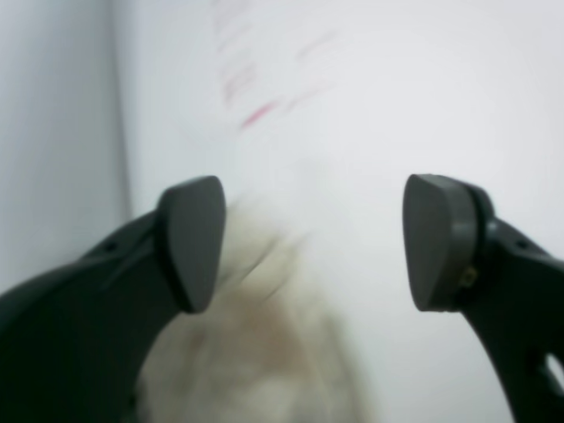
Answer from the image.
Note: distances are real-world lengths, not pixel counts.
[INFO] Distance (the spot at pixel (420, 94), the spot at pixel (373, 171)): 6.2 centimetres
[INFO] the spot at pixel (416, 111) camera range: 21.2 centimetres
[INFO] sensor-to-spot at pixel (500, 94) distance: 18.1 centimetres
[INFO] the spot at pixel (395, 344) z-depth: 21.2 centimetres
[INFO] range the spot at pixel (292, 43) to the spot at pixel (500, 94): 17.5 centimetres
[INFO] closer to viewer the spot at pixel (373, 171) vs the spot at pixel (292, 43): The spot at pixel (373, 171)
[INFO] line length the spot at pixel (358, 386) to the spot at pixel (416, 111): 20.2 centimetres
[INFO] range to the spot at pixel (420, 94): 21.1 centimetres
